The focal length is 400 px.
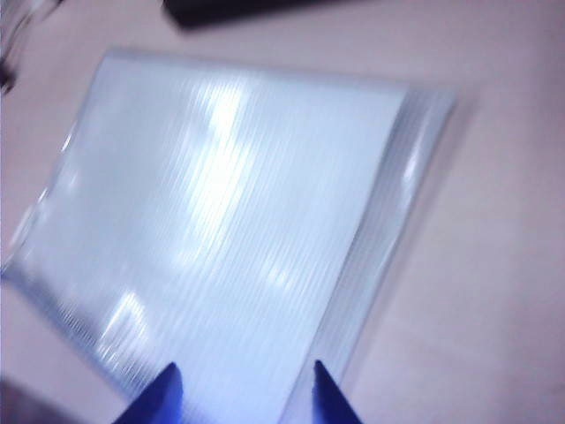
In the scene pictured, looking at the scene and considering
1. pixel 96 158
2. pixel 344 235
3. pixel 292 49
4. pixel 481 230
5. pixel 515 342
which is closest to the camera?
pixel 515 342

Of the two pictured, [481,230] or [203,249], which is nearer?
[481,230]

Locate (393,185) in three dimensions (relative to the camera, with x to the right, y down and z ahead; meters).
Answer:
(0.058, -0.014, 0.221)

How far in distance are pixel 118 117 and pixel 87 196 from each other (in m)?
0.08

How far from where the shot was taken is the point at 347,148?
244 millimetres

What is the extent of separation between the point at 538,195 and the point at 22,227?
1.381 ft

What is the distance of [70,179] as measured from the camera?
1.224ft

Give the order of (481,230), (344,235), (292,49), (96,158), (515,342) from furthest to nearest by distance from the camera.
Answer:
(96,158) → (292,49) → (344,235) → (481,230) → (515,342)

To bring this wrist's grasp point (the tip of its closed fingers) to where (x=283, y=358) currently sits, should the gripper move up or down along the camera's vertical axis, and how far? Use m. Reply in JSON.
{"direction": "down", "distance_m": 0.042}

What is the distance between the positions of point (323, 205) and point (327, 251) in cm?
2.8

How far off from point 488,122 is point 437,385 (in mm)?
133

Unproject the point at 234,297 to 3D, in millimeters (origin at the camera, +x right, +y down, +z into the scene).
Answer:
(-32, 53, 245)

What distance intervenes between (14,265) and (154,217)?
17.4 centimetres

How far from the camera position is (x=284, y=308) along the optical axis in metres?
0.23

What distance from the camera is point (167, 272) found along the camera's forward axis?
277mm

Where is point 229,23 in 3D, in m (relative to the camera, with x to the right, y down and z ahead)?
(-0.047, -0.152, 0.327)

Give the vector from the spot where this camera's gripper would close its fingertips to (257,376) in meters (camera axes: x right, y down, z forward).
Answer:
(-0.008, 0.054, 0.125)

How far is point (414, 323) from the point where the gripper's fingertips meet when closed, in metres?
0.12

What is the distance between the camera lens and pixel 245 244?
25.4cm

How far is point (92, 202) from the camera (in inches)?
13.57

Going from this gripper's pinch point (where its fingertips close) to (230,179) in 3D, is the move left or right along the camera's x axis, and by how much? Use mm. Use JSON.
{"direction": "left", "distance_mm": 31}

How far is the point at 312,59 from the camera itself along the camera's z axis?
285 mm

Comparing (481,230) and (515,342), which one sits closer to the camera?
(515,342)

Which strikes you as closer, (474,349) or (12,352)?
(474,349)

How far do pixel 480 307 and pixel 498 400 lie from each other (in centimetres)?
3.8

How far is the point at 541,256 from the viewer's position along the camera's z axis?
17.7 cm

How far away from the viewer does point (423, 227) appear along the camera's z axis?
0.21 meters
